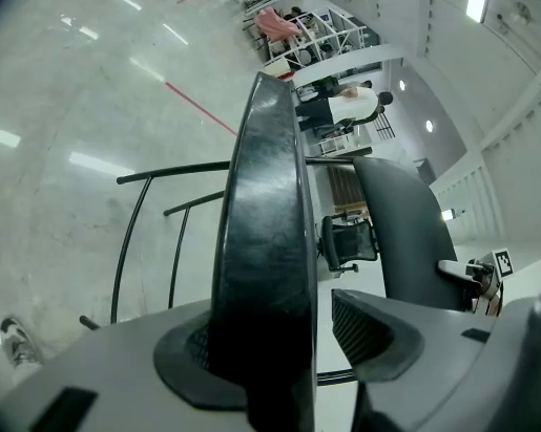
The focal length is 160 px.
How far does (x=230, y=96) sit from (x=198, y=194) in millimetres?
1046

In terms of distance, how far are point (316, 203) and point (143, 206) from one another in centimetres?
191.5

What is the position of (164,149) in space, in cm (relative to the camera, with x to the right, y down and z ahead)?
(-52.5, -32.3, 68.4)

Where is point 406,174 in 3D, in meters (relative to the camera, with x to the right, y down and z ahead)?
(0.306, -0.097, 0.280)

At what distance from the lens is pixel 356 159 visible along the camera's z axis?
326 mm

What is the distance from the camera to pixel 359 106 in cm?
156.2

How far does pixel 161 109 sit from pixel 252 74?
1.765 meters

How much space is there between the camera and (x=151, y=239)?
58.1 cm

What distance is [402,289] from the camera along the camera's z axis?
19.7 cm

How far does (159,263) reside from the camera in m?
0.584

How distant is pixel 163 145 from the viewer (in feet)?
2.232

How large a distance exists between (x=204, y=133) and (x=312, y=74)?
2944 millimetres

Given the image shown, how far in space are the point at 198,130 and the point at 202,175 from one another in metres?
0.300

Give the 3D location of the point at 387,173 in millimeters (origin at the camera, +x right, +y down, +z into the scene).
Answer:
(255, -96, 289)

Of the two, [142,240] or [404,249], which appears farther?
[142,240]

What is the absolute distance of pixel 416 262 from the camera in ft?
0.679

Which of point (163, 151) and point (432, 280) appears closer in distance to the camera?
point (432, 280)

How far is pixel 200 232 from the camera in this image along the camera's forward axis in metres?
0.797

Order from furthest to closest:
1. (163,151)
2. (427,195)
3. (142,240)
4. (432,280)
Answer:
(163,151) > (142,240) > (427,195) > (432,280)

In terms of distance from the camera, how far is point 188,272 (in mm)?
689

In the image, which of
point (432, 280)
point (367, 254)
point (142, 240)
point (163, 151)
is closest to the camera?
point (432, 280)

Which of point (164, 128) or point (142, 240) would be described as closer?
point (142, 240)

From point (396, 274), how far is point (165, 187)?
872mm
